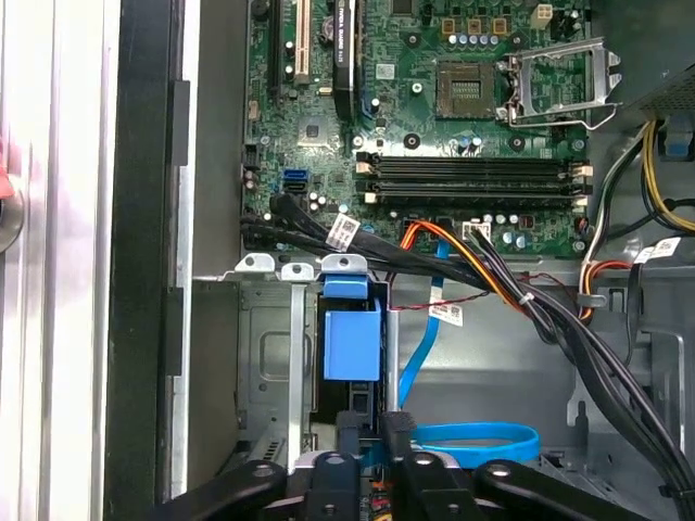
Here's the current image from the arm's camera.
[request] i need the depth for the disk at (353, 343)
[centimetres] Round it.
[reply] 16 cm
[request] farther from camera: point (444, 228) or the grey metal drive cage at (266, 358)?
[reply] the grey metal drive cage at (266, 358)
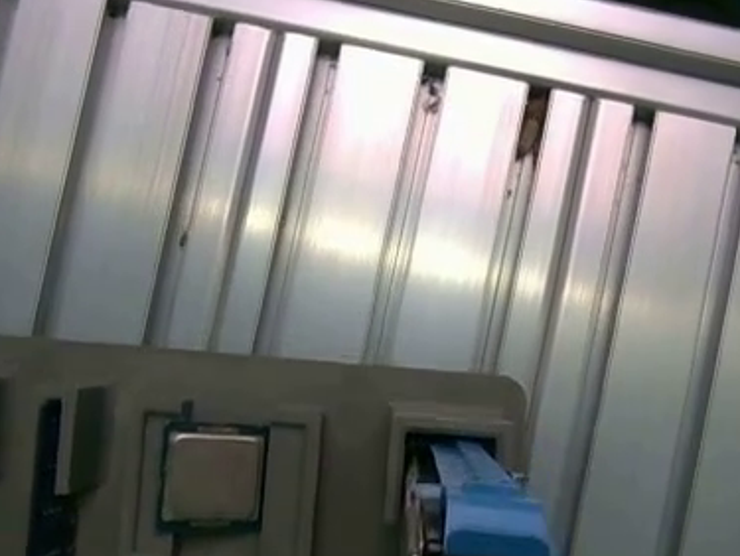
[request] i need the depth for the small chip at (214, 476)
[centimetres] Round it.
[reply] 27 cm
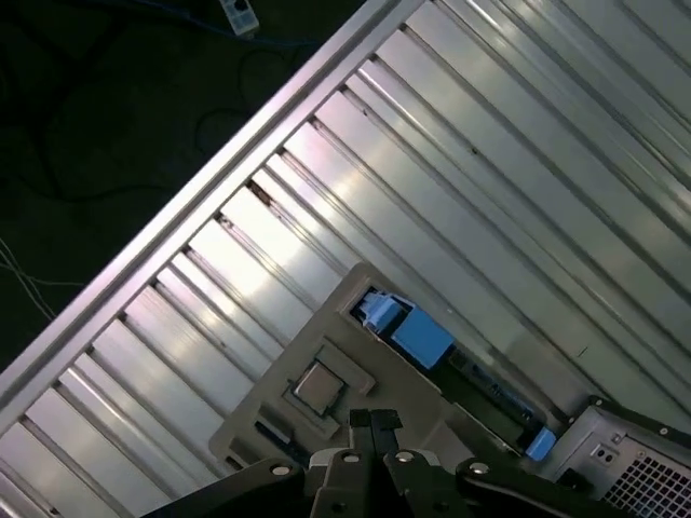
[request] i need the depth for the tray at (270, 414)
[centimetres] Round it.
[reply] 35 cm
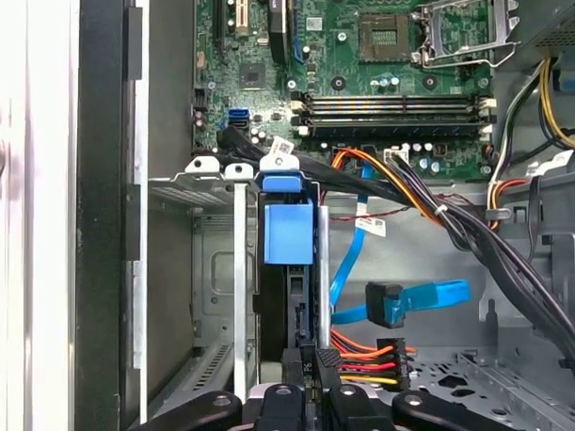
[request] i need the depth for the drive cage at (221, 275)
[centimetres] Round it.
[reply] 32 cm
